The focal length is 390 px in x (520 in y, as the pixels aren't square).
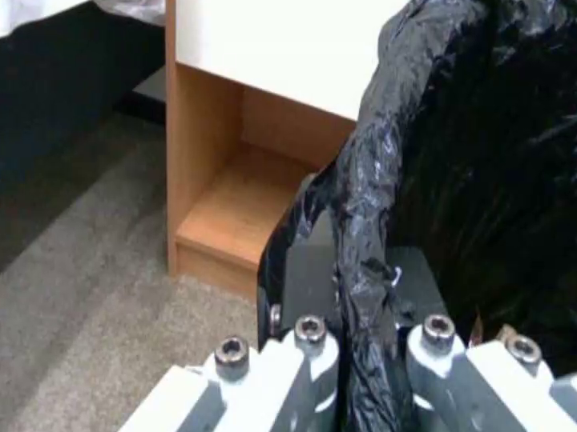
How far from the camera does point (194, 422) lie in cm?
7.5

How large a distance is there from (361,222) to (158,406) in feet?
0.19

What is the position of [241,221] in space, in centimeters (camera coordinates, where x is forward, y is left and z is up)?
(67.7, 7.8, -0.7)

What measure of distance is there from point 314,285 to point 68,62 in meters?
0.51

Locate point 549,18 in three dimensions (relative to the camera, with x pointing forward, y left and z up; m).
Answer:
(0.143, -0.099, 0.056)

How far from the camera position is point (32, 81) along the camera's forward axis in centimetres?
45.0

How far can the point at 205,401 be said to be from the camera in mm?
78

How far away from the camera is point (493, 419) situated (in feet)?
0.22

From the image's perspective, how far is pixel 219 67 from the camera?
0.49 metres

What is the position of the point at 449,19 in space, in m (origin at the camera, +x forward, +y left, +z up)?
(0.125, -0.052, 0.048)

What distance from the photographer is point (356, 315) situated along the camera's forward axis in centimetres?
9.2

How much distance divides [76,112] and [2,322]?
24.4 centimetres

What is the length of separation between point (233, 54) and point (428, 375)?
1.448 feet

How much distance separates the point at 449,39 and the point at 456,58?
1.1 cm

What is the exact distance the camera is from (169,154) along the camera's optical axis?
571mm

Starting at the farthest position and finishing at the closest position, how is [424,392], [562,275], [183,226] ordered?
[183,226] > [562,275] > [424,392]

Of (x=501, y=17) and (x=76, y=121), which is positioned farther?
(x=76, y=121)

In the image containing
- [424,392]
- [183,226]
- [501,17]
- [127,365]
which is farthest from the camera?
[183,226]

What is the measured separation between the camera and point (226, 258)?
625mm

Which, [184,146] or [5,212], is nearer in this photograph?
[184,146]

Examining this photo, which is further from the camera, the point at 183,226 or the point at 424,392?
the point at 183,226

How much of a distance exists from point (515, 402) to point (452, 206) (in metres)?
0.12

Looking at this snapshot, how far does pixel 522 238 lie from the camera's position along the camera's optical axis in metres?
0.20
